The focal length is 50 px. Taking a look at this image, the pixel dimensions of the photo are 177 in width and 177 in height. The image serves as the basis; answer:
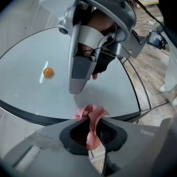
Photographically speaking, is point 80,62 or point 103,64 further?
point 103,64

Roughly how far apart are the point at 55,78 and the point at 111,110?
7.32 inches

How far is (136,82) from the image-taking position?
0.861 m

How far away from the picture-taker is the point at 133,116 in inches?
7.01

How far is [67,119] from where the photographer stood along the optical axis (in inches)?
3.81

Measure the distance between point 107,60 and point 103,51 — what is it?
0.074 ft

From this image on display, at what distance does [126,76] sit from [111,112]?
0.988ft

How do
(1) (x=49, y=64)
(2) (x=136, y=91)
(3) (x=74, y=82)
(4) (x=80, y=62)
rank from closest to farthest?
(4) (x=80, y=62) → (3) (x=74, y=82) → (1) (x=49, y=64) → (2) (x=136, y=91)

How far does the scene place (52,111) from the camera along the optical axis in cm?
9.3

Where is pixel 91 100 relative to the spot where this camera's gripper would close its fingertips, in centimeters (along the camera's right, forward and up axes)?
(-0.2, 3.0, 2.3)

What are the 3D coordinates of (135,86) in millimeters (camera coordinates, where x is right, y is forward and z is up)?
(982, 861, 36)

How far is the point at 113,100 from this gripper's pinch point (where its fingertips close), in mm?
97

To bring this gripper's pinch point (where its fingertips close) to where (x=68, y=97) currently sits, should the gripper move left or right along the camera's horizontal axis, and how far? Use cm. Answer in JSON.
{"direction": "left", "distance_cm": 5.8}

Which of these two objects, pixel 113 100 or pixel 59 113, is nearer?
pixel 59 113

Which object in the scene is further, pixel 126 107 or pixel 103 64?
pixel 126 107

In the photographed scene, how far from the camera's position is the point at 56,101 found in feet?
0.346

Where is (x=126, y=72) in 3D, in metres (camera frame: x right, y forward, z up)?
(0.293, 0.338, 0.123)

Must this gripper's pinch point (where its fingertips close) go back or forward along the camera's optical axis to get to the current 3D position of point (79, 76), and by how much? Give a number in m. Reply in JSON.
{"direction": "back", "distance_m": 0.026}

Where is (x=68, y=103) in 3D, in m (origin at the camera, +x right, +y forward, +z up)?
(-0.047, 0.114, -0.034)

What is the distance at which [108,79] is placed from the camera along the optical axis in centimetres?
20.7

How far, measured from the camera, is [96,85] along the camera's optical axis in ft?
0.552

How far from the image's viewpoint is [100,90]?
16.5 cm

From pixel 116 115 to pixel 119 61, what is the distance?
0.447m

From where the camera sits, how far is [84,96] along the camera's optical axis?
137 millimetres

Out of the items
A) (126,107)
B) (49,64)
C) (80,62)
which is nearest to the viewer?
(80,62)

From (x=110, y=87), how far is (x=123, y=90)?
0.085 metres

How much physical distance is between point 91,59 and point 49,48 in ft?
0.835
